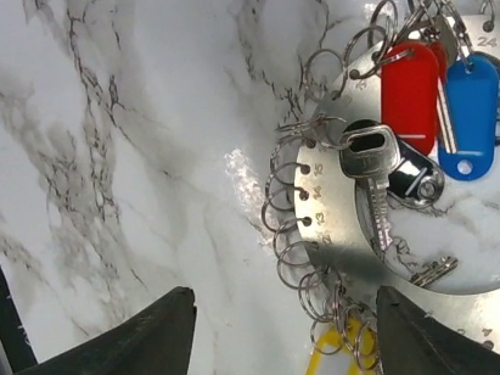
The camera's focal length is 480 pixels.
Q1. If the blue tag at pixel (471,91) tows the silver key at pixel (370,157) behind it, which way is the pair heading in the image, right or left?
A1. right

Q2. Would pulling the blue tag at pixel (471,91) toward the silver key at pixel (370,157) mean dragging it to the right in the image?
A2. no

Q3. If the gripper ignored the item closer to the image's top edge, which of the blue tag at pixel (471,91) or the silver key at pixel (370,157) would it pick?
A3. the silver key

